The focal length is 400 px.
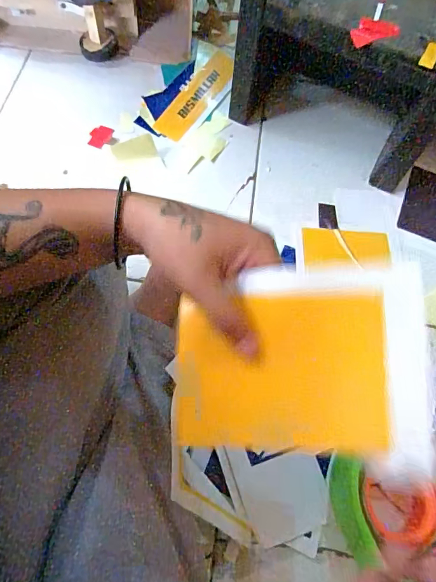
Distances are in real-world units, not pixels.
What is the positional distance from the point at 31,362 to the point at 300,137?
47.8 centimetres

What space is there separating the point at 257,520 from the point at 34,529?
21.3 centimetres

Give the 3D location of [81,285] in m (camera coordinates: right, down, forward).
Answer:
(-0.134, -0.010, 0.380)

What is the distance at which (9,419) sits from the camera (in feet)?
1.206

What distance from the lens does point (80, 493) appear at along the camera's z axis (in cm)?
34.7

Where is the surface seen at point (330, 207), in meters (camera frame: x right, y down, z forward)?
(0.157, -0.125, 0.561)

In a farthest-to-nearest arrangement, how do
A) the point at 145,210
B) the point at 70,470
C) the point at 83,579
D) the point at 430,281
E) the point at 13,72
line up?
the point at 13,72, the point at 430,281, the point at 70,470, the point at 83,579, the point at 145,210

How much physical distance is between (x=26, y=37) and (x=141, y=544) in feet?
2.445

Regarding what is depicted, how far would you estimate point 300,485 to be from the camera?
17.68 inches

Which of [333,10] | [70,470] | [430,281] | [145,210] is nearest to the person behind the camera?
[145,210]

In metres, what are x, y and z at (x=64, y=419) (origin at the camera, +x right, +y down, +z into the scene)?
(-0.141, 0.111, 0.372)

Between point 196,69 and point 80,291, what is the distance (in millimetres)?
458

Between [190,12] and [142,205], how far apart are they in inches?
21.70

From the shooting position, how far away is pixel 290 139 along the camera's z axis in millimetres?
591

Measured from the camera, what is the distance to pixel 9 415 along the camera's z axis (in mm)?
368

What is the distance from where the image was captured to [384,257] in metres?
0.537

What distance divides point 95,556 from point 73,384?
134 millimetres

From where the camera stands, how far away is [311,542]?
0.428 m

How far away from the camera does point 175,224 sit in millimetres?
234

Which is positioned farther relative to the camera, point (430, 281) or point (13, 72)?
point (13, 72)

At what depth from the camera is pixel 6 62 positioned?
621 mm

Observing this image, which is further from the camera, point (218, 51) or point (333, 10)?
point (218, 51)

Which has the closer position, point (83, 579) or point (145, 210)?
point (145, 210)
